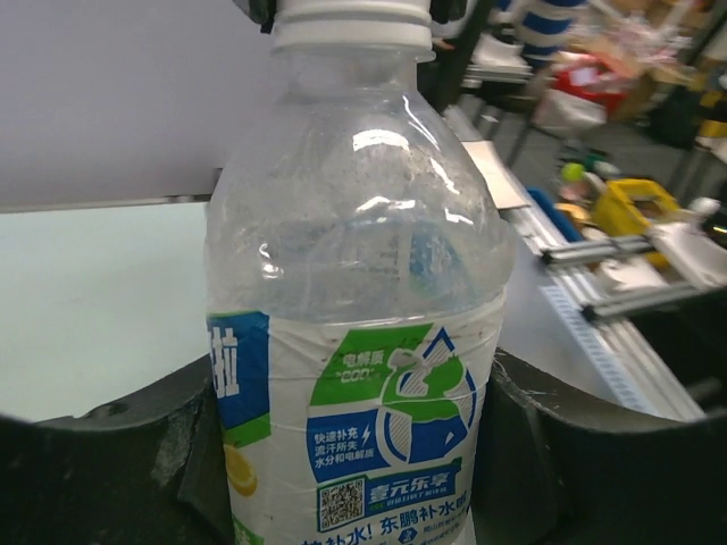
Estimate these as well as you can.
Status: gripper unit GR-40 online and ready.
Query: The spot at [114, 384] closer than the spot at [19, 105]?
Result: yes
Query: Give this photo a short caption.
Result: Drink bottle held in a gripper
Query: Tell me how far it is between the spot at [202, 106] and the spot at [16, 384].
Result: approximately 0.431 metres
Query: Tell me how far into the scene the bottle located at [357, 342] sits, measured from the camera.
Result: approximately 0.082 metres
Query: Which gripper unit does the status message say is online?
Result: GR-40
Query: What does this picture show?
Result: A clear plastic drink bottle with a blue, green and white label is held between two dark gripper fingers, with a cluttered work area blurred behind it.
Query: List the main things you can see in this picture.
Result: plastic bottle, dark gripper fingers, table, yellow bin, metal rails
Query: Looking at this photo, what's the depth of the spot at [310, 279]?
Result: approximately 0.080 metres
